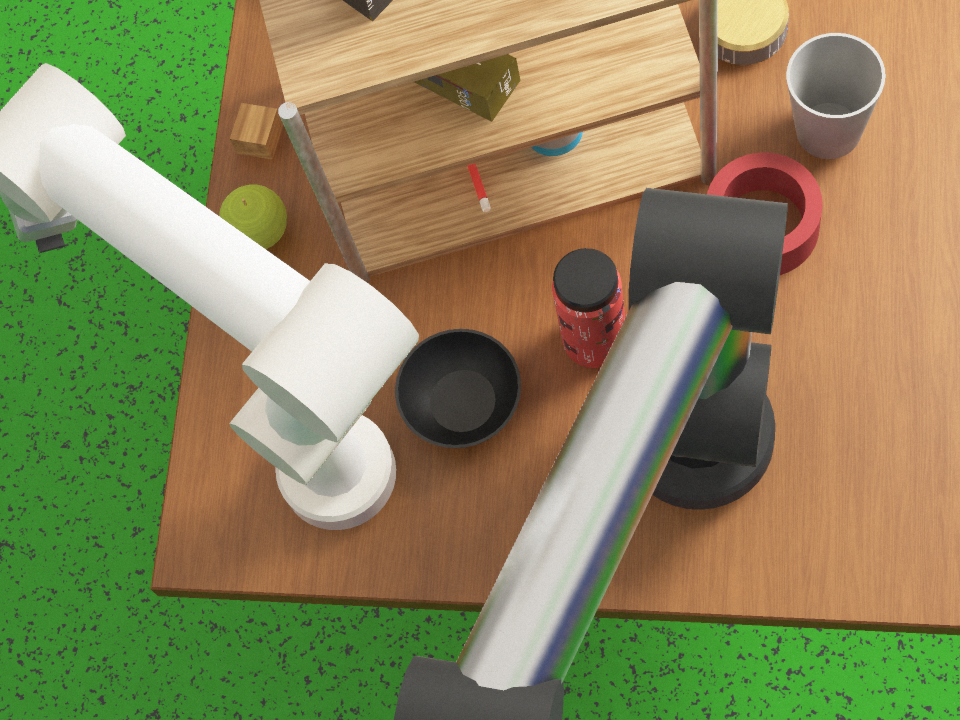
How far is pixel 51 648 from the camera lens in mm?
2306

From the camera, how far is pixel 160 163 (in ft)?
8.348

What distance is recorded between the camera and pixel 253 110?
5.890ft

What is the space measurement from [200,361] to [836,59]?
665 millimetres

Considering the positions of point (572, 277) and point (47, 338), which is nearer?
point (572, 277)

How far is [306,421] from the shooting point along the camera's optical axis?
122.1 centimetres

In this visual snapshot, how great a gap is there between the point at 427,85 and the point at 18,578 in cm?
105.8

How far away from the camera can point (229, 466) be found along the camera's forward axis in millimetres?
1695

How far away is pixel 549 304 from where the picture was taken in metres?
1.716

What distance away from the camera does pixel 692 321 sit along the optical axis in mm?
1408

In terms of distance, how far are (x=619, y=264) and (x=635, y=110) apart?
186mm

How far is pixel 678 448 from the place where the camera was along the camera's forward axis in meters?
1.527

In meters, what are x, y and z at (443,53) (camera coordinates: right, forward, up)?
(-0.029, 1.444, 0.244)

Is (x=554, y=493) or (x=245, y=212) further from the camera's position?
(x=245, y=212)

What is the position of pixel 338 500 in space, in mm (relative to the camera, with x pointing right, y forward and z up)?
(-127, 1633, -126)

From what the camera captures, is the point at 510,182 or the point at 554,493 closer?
the point at 554,493

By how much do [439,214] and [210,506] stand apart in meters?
0.354
